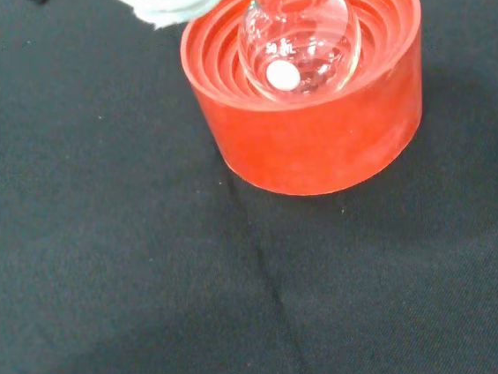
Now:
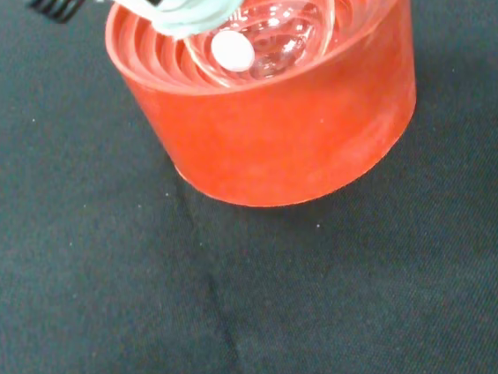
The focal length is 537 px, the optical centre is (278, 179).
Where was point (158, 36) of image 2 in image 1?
[219, 53]
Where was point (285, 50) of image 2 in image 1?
[319, 71]
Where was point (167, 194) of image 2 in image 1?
[220, 183]
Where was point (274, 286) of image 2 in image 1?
[309, 256]
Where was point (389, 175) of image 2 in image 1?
[399, 173]
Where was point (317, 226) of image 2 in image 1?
[342, 211]
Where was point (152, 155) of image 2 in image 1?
[205, 150]
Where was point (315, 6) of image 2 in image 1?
[346, 38]
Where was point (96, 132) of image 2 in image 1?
[156, 129]
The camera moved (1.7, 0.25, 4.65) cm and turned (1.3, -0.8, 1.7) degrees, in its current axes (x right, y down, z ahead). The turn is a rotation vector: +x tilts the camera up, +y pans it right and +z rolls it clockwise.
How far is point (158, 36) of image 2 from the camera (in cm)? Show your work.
Match in image 1: (219, 53)
Lens distortion: small
Corrected for the turn = (219, 53) rotated by (-1.3, 0.8, -1.7) degrees = (223, 68)
Parallax in x = 223 − 158 = 65 px
Pixels from centre = 223 − 278 = -55 px
Depth = (focal length × move right − pixels from centre × move ahead) ÷ parallax = (537 × 1.7 − (-55) × 4.65) ÷ 65 = (912.9 − (-255.75)) ÷ 65 = 1168.65 ÷ 65 = 18.0 cm
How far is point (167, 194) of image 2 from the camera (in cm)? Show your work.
Match in image 1: (220, 183)
Lens distortion: small
Corrected for the turn = (220, 183) rotated by (-1.3, 0.8, -1.7) degrees = (228, 197)
Parallax in x = 228 − 167 = 61 px
Pixels from centre = 228 − 278 = -50 px
Depth = (focal length × move right − pixels from centre × move ahead) ÷ parallax = (537 × 1.7 − (-50) × 4.65) ÷ 61 = (912.9 − (-232.5)) ÷ 61 = 1145.4 ÷ 61 = 18.8 cm
